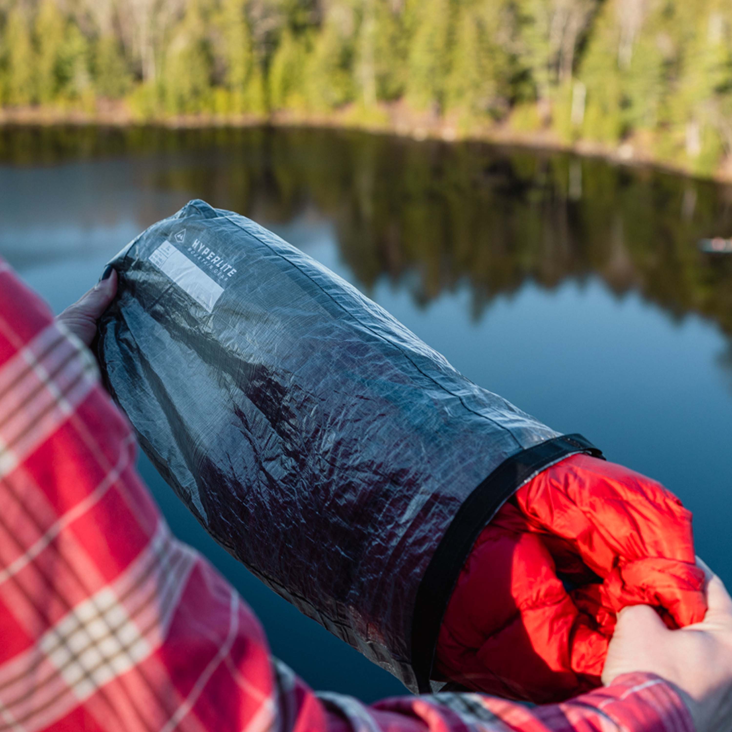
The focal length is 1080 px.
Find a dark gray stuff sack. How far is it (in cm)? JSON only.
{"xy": [313, 427], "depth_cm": 90.7}
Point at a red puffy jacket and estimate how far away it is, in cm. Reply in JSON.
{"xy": [593, 584], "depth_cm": 80.6}
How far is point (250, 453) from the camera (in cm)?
95.3
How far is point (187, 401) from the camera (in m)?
1.015
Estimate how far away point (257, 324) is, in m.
0.975
